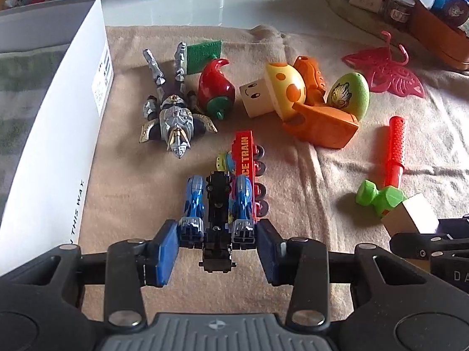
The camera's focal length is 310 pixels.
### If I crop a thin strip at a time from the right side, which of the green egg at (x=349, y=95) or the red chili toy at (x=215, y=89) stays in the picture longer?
the red chili toy

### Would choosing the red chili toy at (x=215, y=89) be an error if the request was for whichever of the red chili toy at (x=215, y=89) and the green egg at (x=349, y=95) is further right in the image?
yes

